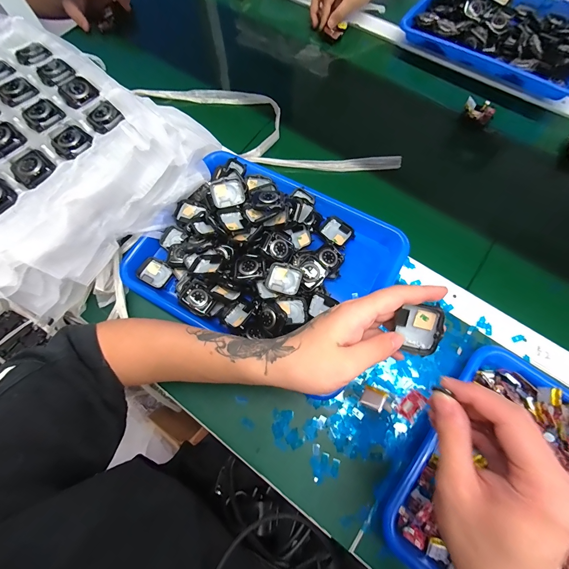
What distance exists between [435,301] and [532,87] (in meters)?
0.505

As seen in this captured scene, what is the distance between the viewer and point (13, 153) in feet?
1.014

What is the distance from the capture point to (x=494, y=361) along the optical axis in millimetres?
344

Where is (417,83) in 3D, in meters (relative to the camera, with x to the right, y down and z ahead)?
(0.285, -0.433, 0.609)

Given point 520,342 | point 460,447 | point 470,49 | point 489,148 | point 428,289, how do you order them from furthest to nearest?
point 489,148 > point 470,49 > point 520,342 > point 428,289 > point 460,447

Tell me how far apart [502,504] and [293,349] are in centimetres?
15.2

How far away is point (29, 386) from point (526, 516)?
1.189 ft

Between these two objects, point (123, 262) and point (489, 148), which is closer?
point (123, 262)

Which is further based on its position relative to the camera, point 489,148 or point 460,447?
point 489,148

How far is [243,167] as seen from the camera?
16.67 inches

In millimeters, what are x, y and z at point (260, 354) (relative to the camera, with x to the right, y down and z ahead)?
(-20, 58, 235)

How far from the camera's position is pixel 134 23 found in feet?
2.024

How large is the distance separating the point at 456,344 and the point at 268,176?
0.347m

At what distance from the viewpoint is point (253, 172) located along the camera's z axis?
0.425 metres

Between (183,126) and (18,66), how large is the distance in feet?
0.658

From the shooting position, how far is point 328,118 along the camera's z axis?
7.399ft

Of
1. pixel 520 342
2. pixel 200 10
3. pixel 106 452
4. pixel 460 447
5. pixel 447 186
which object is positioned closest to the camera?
pixel 460 447

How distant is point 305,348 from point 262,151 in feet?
1.187

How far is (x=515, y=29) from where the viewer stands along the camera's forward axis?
1.593 ft

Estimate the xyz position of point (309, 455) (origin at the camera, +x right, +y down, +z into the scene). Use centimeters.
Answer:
(2.9, 20.1, 33.4)

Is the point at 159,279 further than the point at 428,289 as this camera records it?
Yes

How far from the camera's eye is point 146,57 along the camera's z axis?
679 millimetres

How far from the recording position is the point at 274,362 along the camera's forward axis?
0.744 ft
